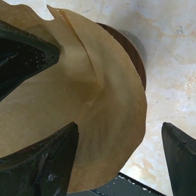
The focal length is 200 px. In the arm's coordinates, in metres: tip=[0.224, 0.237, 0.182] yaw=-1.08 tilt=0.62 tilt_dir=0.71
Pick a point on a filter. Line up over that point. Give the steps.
Filter: pixel (79, 97)
Where the gripper would land: (120, 125)
Error right in the picture ≈ -0.033 m
Error up in the picture ≈ 0.020 m
Picture right, in the arm's axes = (cos(yaw), sin(yaw)) = (cos(-1.08), sin(-1.08)) = (0.471, -0.882)
Picture up, in the arm's axes = (-sin(yaw), cos(yaw)) = (0.882, 0.471)
Move = error right * picture right + error up * picture up = -0.033 * (0.471, -0.882) + 0.020 * (0.882, 0.471) = (0.002, 0.039) m
Goal = tip + move = (0.224, 0.237) + (0.002, 0.039) = (0.226, 0.276) m
Length of the move = sqrt(0.002^2 + 0.039^2) = 0.039 m
Lined up before the move (within 0.02 m)? 0.039 >= 0.02, so no
